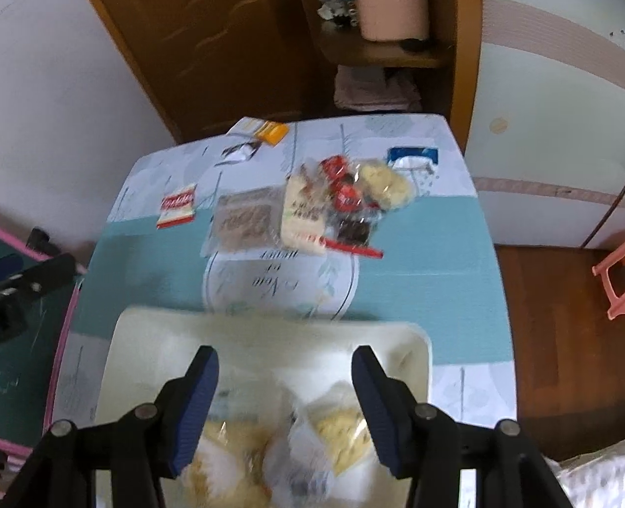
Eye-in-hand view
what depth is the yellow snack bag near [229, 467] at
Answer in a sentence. The camera sees the yellow snack bag near [229, 467] at a depth of 224 millimeters.
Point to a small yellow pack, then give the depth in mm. [344, 438], 238 millimeters
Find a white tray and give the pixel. [145, 353]
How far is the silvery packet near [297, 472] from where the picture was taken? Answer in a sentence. From the viewpoint of this photo, the silvery packet near [297, 472] is 193 millimeters away.
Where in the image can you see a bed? I can't find the bed in this picture.
